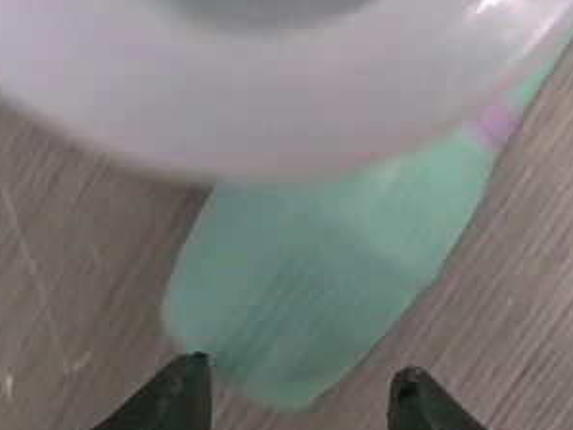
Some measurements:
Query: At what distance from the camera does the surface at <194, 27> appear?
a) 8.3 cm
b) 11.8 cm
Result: a
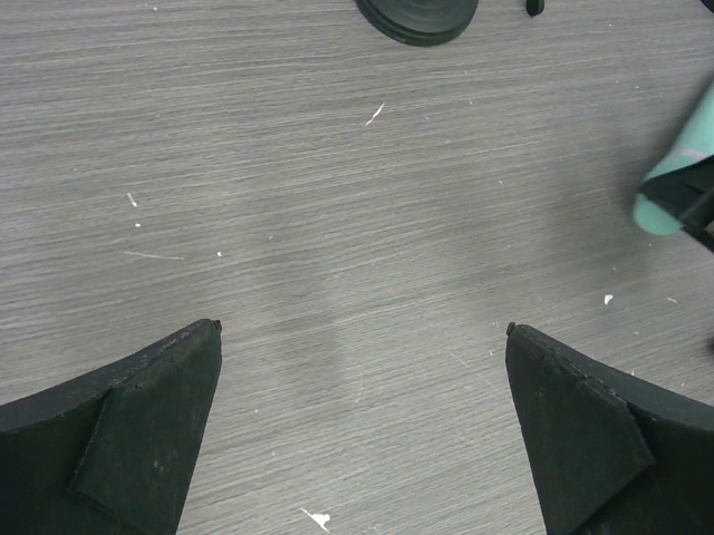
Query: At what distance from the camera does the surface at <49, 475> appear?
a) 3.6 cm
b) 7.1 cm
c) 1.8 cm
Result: b
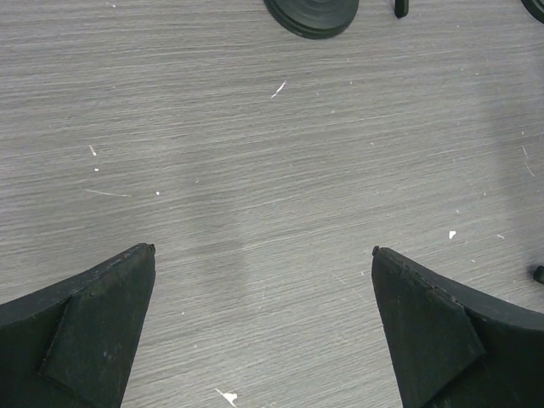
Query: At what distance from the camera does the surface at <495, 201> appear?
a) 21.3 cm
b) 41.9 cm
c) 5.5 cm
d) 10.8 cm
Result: b
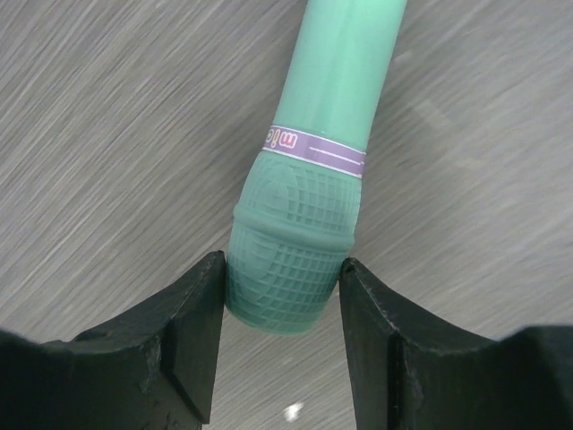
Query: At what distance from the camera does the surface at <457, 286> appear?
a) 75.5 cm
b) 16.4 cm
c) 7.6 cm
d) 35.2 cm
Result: b
